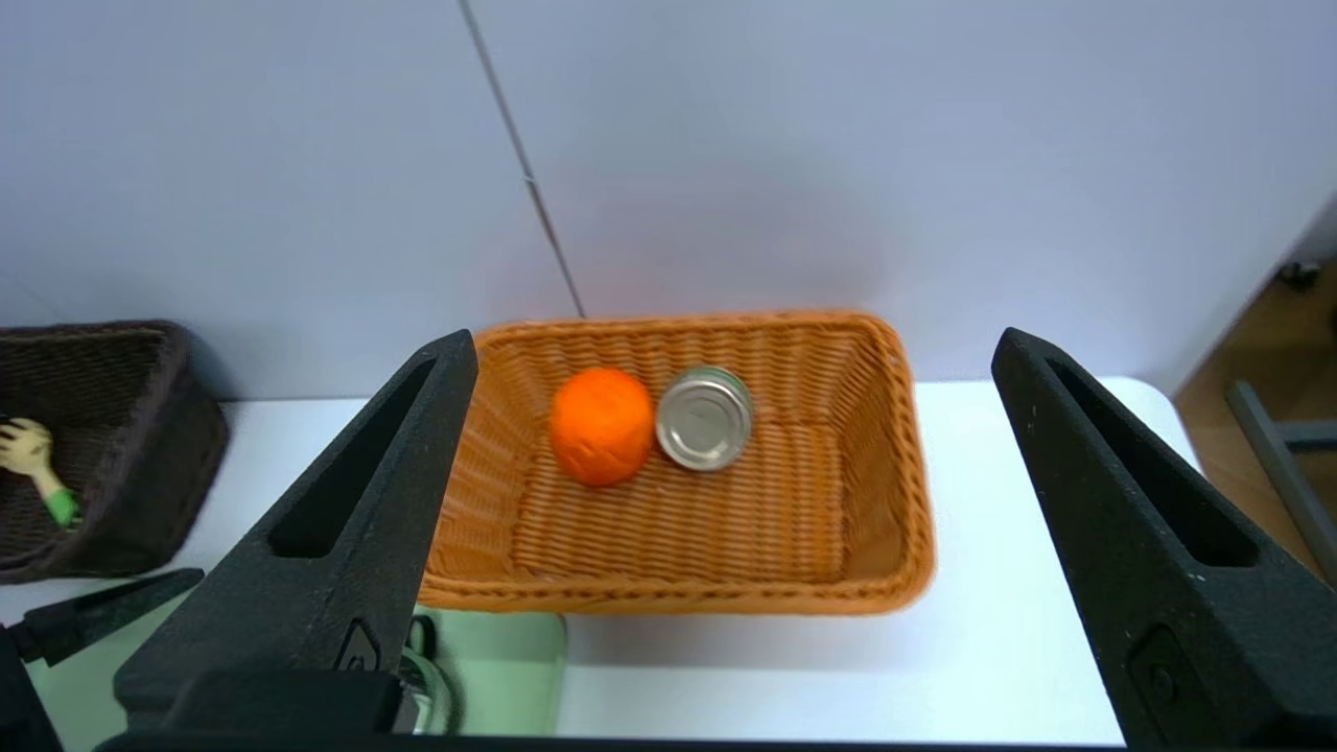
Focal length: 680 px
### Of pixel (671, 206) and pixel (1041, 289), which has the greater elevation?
pixel (671, 206)

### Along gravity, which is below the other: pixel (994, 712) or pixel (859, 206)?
pixel (994, 712)

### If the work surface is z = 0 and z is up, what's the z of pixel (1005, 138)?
20.9 centimetres

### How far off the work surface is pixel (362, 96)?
26.3 centimetres

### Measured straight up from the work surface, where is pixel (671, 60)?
26.6 centimetres

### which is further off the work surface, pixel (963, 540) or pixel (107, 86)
pixel (107, 86)

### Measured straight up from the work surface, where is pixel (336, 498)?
35.6 centimetres

